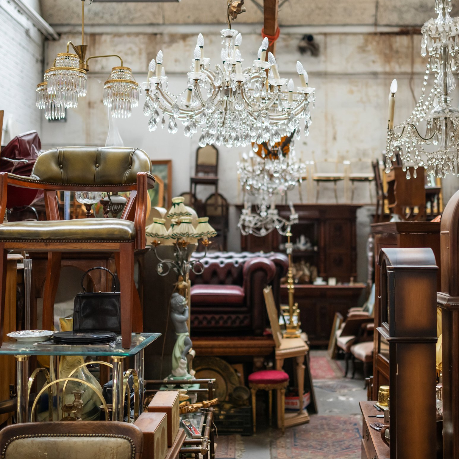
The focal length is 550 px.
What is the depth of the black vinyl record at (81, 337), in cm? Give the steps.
Edge pixels: (52, 336), (117, 336)
Real span ≈ 26.8 cm
Apparent span = 117 − 52 = 65 px
Depth = focal length × real span ÷ apparent span = 550 × 26.8 ÷ 65 = 226.8 cm
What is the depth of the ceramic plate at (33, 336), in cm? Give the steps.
Edge pixels: (7, 335), (51, 335)
Real span ≈ 19.1 cm
Apparent span = 51 − 7 = 44 px
Depth = focal length × real span ÷ apparent span = 550 × 19.1 ÷ 44 = 238.8 cm
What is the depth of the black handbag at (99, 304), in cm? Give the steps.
Edge pixels: (96, 267), (96, 331)
Real span ≈ 28.8 cm
Apparent span = 331 − 267 = 64 px
Depth = focal length × real span ÷ apparent span = 550 × 28.8 ÷ 64 = 247.5 cm
